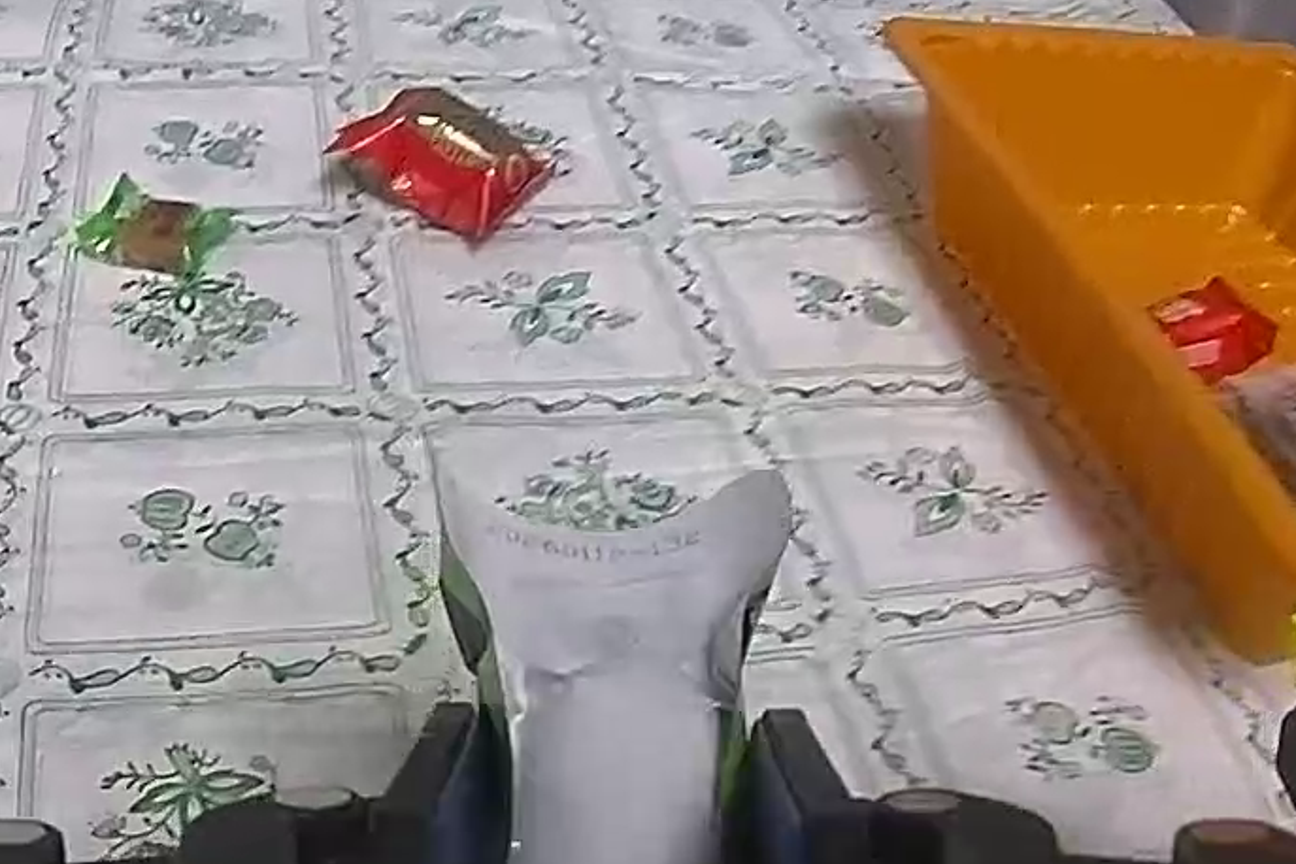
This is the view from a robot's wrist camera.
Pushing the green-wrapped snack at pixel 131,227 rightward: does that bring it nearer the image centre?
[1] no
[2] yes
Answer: 2
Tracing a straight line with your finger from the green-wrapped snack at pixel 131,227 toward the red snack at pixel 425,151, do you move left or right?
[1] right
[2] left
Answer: 1
